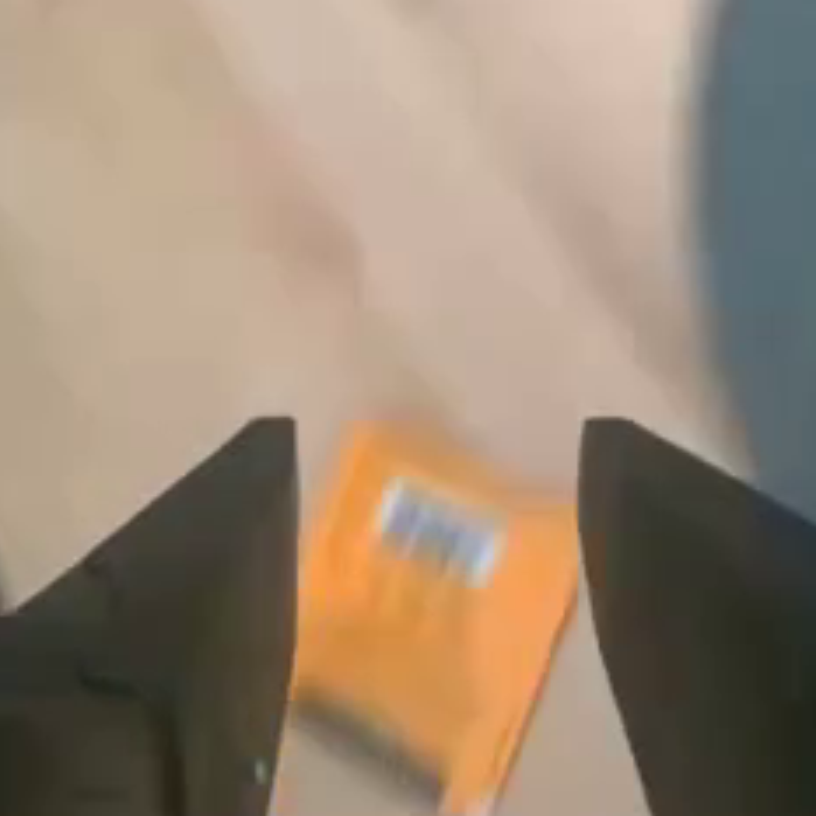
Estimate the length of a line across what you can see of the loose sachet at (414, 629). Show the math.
Actual size ≈ 7.4 cm
Edge pixels: (366, 754), (480, 460)
Apparent size = √((480 − 366)² + (754 − 460)²) = 315 px
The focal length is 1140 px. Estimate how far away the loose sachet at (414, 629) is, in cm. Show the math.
Depth = focal length × actual size / apparent size = 1140 × 7.4 / 315 = 26.8 cm
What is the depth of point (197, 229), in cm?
31.9
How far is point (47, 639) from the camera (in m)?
0.063
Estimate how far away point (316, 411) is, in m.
0.291
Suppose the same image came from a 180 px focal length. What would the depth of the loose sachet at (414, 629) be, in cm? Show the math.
Depth = focal length × actual size / apparent size = 180 × 7.4 / 315 = 4.2 cm
